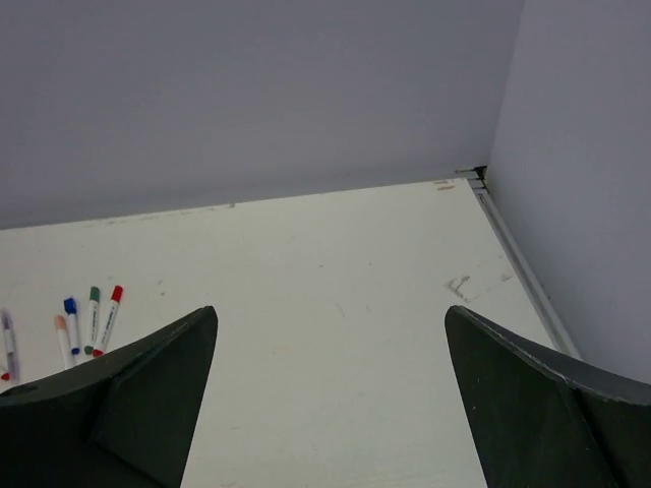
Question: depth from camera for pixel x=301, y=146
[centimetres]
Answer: Its depth is about 73.8 centimetres.

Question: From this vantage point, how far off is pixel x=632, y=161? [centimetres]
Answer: The camera is 42.1 centimetres from pixel x=632, y=161.

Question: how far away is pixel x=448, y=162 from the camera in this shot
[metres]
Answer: 0.787 metres, roughly.

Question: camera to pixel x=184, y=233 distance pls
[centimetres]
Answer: Its depth is about 71.0 centimetres.

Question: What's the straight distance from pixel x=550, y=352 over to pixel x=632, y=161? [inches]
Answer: approx 17.2 inches

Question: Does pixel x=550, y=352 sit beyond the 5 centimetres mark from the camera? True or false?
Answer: True

